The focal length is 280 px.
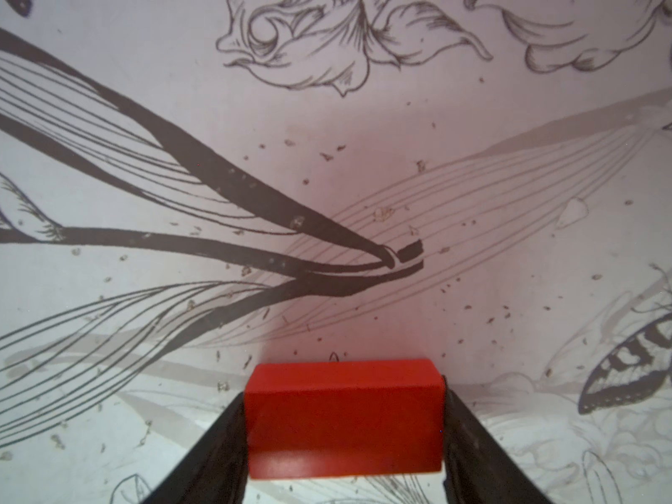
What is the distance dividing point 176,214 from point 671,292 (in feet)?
0.564

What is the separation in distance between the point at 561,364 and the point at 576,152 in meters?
0.068

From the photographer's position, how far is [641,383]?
0.099 meters

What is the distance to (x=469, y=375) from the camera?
100mm

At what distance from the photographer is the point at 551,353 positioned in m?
0.099

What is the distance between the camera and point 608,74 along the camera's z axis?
87mm

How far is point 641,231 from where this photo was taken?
0.303ft

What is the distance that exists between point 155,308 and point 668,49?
18.6 centimetres

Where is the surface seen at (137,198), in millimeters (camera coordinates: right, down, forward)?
(-66, -17, 97)

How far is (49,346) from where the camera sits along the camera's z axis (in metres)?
0.105

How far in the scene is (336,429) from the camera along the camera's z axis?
88 mm

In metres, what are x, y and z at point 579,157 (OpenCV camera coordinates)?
(0.080, -0.029, 0.090)

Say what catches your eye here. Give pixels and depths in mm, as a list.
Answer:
- red block [344, 418]: 87 mm

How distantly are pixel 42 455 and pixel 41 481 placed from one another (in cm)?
1.0

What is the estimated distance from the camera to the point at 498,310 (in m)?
0.097
